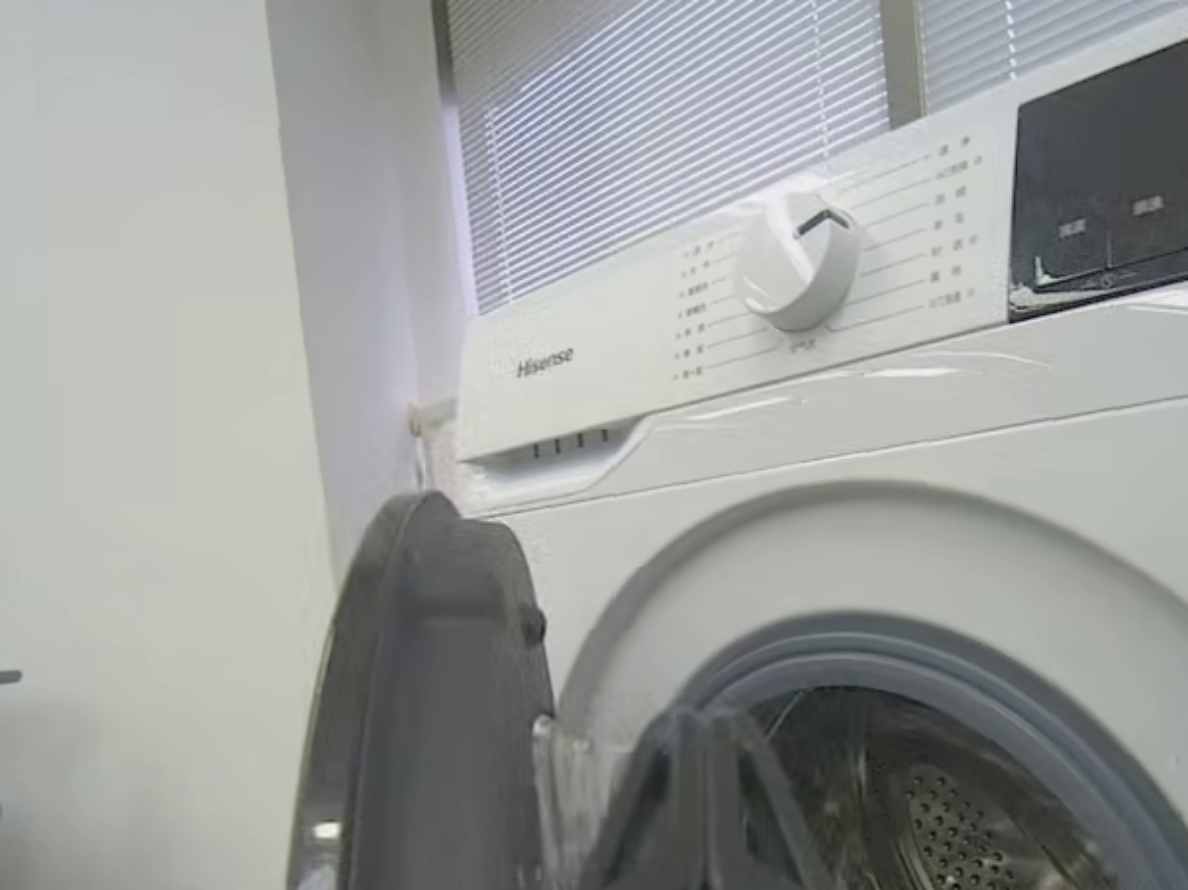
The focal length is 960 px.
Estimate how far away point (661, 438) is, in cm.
46.9
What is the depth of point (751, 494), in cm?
41.8
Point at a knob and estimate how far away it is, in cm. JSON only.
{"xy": [802, 236], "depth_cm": 40.9}
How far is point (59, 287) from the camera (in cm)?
138.8
